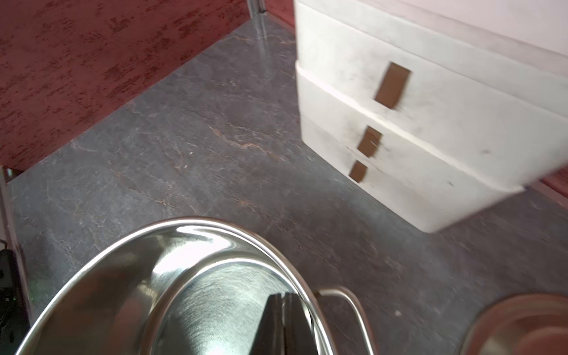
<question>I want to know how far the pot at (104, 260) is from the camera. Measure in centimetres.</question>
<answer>roughly 20.3 centimetres</answer>
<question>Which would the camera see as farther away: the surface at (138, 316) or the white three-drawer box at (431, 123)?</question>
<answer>the surface at (138, 316)</answer>
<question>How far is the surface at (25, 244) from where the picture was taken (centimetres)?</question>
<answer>roughly 39.8 centimetres</answer>
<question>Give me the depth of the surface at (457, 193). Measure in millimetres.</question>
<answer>roughly 238 millimetres</answer>
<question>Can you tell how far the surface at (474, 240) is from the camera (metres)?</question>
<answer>roughly 0.326 metres</answer>
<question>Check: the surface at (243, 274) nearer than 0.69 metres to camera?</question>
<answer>yes</answer>
